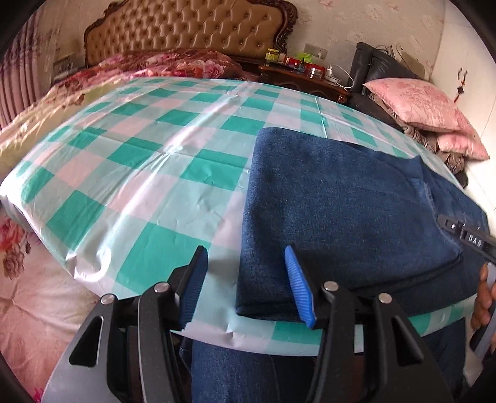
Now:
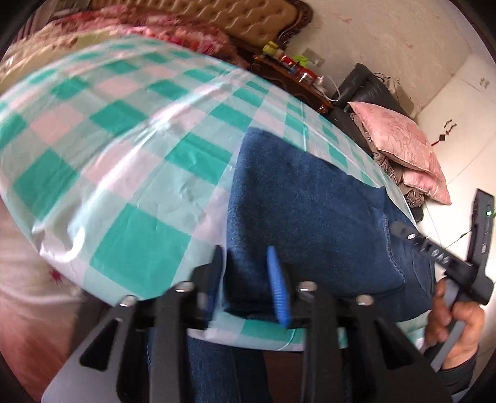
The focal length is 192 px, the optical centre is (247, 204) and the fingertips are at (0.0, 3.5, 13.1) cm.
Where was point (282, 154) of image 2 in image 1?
[298, 145]
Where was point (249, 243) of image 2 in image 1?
[264, 245]
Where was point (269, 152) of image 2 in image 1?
[283, 147]
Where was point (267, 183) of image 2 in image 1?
[286, 177]
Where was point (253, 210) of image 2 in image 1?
[270, 209]
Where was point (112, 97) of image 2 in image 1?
[125, 136]
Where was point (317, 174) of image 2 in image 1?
[340, 157]
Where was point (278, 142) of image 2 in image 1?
[291, 135]
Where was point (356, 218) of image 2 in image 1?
[394, 193]
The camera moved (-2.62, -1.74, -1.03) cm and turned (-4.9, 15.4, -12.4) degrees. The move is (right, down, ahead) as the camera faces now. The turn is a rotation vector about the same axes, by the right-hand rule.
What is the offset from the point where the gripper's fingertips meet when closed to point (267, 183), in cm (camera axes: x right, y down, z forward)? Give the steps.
In image 1: (286, 177)
Lens distortion: small
With the camera's turn undone = (286, 177) rotated by (4.9, -15.4, 12.4) degrees = (241, 164)
Shift in x = 241 - 267 = -26 px
Pixels from centre = 241 - 247 = -6 px
Depth = (focal length × move right - pixels from centre × move ahead) / shift = (192 × (-2.62) - (-6) × (-1.03)) / (-26) = (-503.04 - 6.18) / (-26) = -509.22 / (-26) = 19.6 cm
Right of the camera = (x - centre x) × depth / focal length = (267 - 247) × 19.6 / 192 = 2.0 cm
Down from the camera = (y - centre y) × depth / focal length = (183 - 204) × 19.6 / 192 = -2.1 cm
Offset = (right, down, depth) - fingertips = (2.0, -2.1, 19.6) - (0.0, 3.5, 13.1) = (2.0, -5.6, 6.5) cm
Between the fingers? no
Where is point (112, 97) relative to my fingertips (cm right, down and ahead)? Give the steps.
In image 1: (125, 136)
Lens distortion: too large to triangulate
Estimated depth ≈ 17.7 cm
Right of the camera ≈ -17.9 cm
Down from the camera ≈ -14.2 cm
Offset = (right, down, depth) - fingertips = (-17.9, -14.2, 17.7) - (0.0, 3.5, 13.1) = (-17.9, -17.7, 4.6) cm
Between the fingers? no
